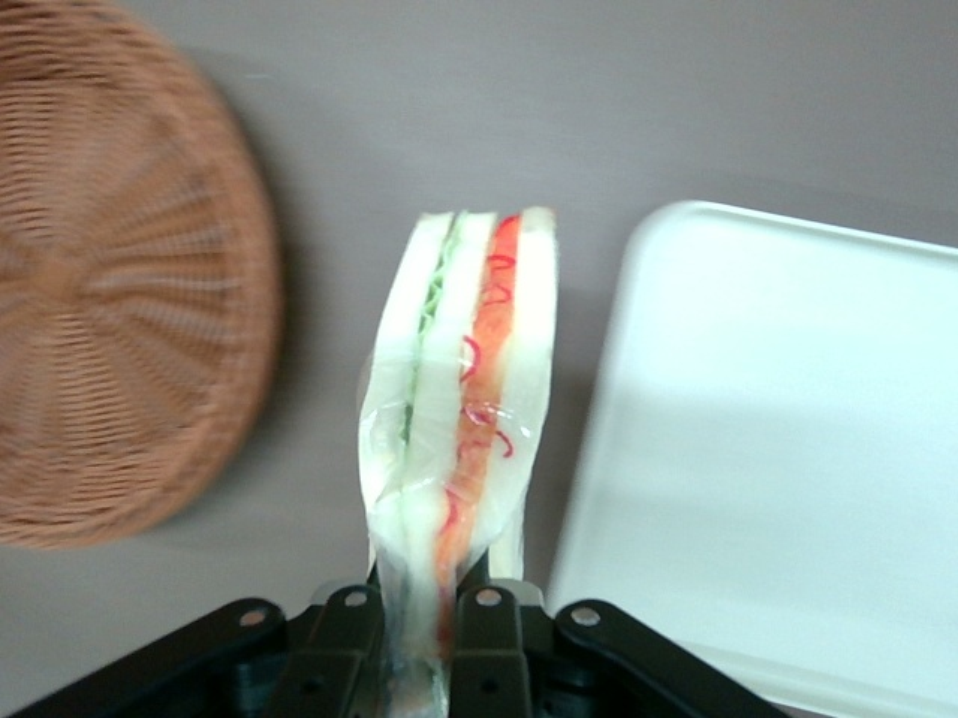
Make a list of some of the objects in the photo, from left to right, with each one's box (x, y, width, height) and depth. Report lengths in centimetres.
brown wicker basket: [0, 0, 280, 547], 32.9 cm
white plastic tray: [549, 203, 409, 515], 32.1 cm

